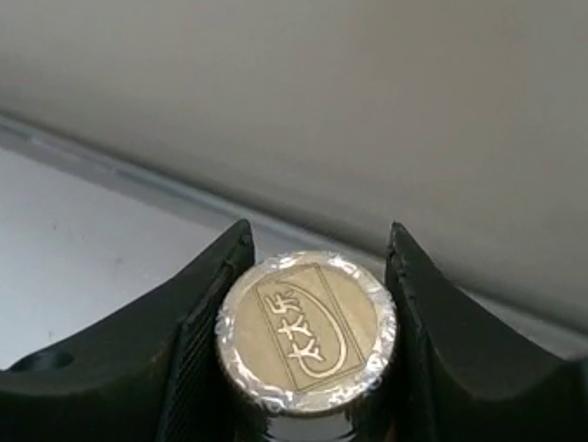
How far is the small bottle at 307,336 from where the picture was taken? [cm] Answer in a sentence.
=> The camera sees the small bottle at 307,336 at a depth of 10.3cm.
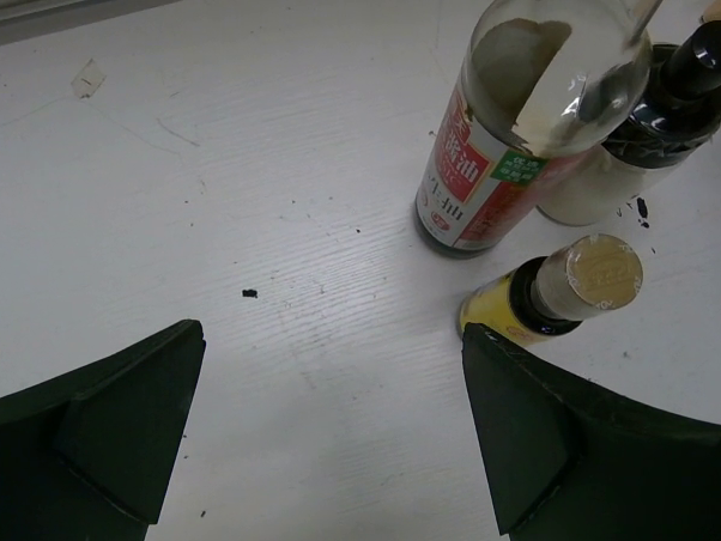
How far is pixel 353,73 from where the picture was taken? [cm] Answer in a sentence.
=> The camera sees pixel 353,73 at a depth of 35.9cm.
